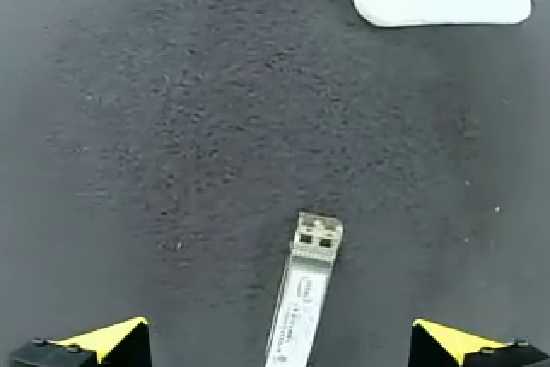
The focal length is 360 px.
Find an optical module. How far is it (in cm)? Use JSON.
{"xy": [299, 294], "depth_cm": 11.1}
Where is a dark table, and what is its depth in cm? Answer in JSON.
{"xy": [93, 118], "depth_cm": 11.2}
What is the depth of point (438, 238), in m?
0.12
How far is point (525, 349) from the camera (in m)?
0.08
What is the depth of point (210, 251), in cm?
11.6
